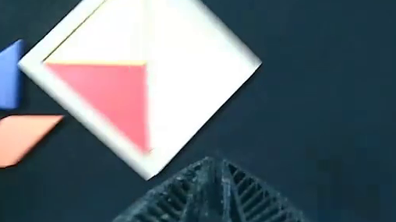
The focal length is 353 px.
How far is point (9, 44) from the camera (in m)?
0.242
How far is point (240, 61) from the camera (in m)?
0.274
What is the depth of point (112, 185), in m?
0.267
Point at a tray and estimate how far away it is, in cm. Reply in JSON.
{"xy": [228, 52], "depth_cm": 27.1}
